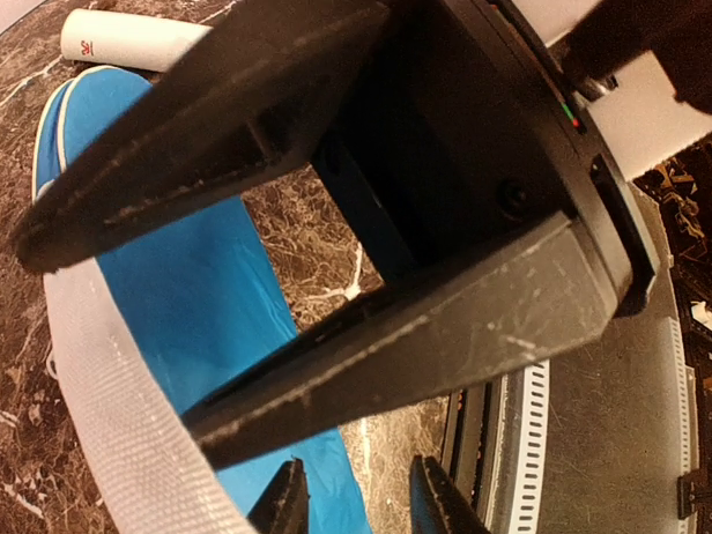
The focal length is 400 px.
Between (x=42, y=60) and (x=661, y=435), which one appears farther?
(x=661, y=435)

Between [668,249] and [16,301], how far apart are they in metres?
1.019

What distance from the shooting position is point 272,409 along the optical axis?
5.2cm

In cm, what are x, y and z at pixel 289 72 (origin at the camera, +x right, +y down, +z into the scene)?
(-0.9, -2.8, 5.2)

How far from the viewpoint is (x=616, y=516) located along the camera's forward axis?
1.115 ft

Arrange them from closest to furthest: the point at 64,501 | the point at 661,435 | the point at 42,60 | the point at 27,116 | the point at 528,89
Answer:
the point at 528,89, the point at 64,501, the point at 27,116, the point at 42,60, the point at 661,435

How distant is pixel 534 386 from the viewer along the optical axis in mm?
379

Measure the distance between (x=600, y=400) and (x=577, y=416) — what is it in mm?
53

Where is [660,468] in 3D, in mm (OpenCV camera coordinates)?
(432, 285, 395)

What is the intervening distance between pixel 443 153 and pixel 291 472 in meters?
0.078

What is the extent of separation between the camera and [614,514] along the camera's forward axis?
0.339 metres

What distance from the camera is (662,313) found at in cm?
54.1

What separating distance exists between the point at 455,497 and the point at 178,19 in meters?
0.622

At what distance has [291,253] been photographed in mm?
355

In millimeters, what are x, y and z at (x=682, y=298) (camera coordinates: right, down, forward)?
(638, 63, 592)

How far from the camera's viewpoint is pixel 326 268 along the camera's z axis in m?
0.360

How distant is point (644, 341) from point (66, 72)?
2.869 ft

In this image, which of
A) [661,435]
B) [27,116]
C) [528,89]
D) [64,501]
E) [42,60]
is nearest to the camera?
[528,89]

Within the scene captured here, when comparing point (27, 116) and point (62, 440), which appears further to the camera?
point (27, 116)

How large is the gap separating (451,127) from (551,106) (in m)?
0.020

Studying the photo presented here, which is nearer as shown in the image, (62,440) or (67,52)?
(62,440)

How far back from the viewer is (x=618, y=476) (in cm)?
36.6

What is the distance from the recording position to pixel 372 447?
30.1 cm
